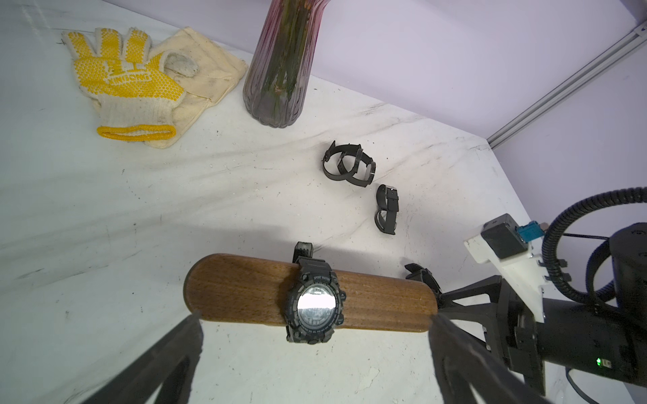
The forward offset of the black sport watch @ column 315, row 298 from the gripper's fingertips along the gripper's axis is 2.8 in.
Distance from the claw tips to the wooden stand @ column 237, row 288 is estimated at 4.4 in.
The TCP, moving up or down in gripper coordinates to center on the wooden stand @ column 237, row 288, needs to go 2.2 in down.
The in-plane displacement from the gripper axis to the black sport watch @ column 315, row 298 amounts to 0.1 in to the left and 2.6 in down.
